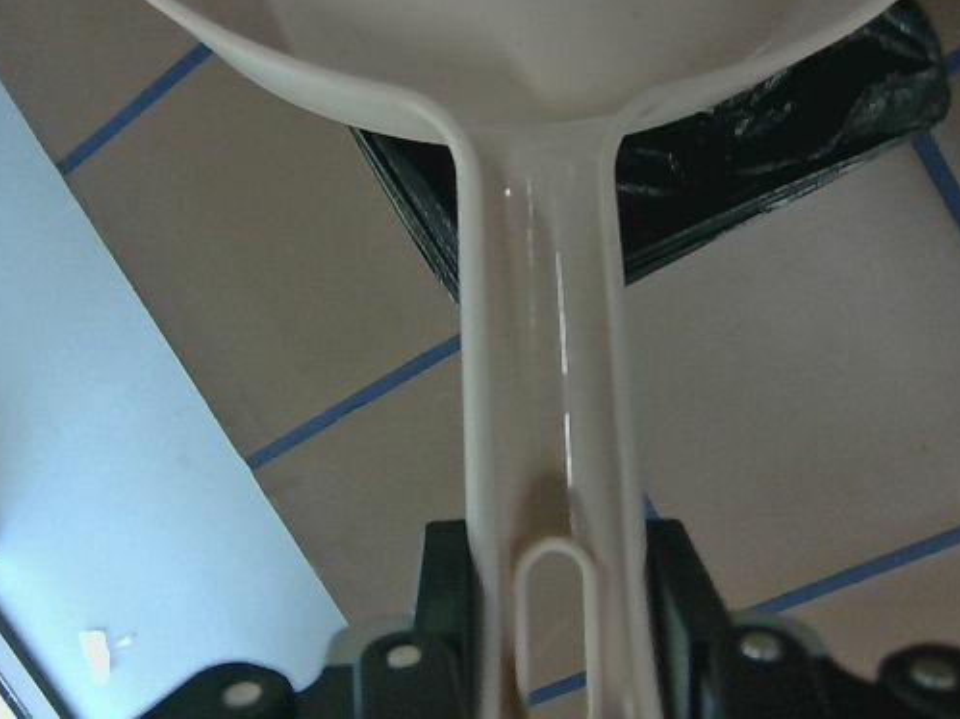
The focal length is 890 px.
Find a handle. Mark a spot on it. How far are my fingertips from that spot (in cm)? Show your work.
Where the fingertips would meet: at (553, 580), depth ≈ 16.0 cm
Handle: at (545, 377), depth ≈ 15.4 cm
Ahead = object depth - fingertip depth = 15.4 - 16.0 = -0.6 cm
Right of the fingertips ≈ -0.2 cm
Down from the fingertips ≈ -3.7 cm
Straight-line distance = √(ahead² + right² + down²) = √((-0.6)² + (-0.2)² + (-3.7)²) = 3.8 cm
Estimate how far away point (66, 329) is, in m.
1.580
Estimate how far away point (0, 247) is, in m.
1.559
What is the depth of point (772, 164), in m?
0.393
